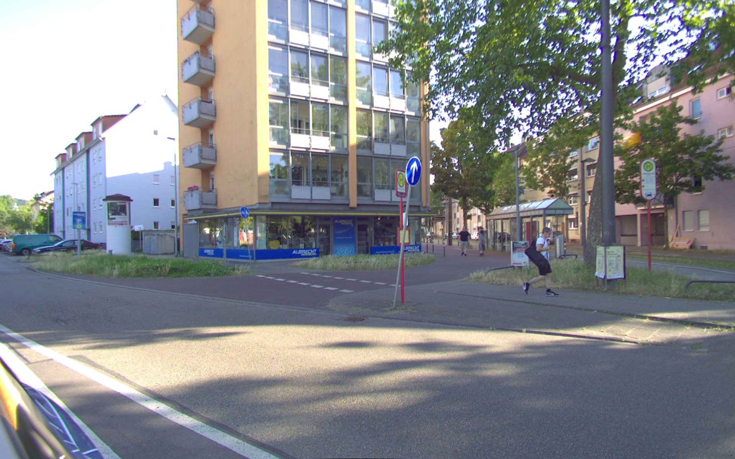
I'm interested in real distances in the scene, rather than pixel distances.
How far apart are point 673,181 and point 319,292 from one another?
2833 centimetres

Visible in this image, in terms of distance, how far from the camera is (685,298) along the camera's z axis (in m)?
9.05

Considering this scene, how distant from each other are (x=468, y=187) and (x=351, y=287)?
21.8 metres

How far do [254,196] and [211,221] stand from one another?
19.7 ft

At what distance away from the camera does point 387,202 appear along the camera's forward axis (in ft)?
75.8

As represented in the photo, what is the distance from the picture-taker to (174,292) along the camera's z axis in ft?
37.0

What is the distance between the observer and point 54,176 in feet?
215

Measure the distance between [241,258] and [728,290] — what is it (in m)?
19.9

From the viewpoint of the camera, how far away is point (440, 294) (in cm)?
1025

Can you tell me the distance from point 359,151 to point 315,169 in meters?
2.80

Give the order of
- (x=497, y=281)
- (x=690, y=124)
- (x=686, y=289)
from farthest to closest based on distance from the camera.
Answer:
(x=690, y=124)
(x=497, y=281)
(x=686, y=289)

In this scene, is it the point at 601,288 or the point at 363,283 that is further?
the point at 363,283

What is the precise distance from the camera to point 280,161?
856 inches

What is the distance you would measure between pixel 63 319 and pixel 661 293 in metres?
13.4

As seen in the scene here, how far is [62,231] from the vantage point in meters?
61.7

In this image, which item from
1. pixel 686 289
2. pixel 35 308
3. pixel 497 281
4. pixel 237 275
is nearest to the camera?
pixel 35 308

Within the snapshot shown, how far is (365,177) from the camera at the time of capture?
24184 millimetres

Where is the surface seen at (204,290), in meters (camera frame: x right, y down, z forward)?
(-4.78, 1.83, 11.62)

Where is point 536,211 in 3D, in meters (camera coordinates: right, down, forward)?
(9.67, -0.90, 21.13)

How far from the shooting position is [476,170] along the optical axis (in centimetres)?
3022

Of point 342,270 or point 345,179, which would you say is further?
point 345,179

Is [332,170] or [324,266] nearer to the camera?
[324,266]

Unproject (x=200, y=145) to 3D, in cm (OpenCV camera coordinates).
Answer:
(-1090, -547, 2584)
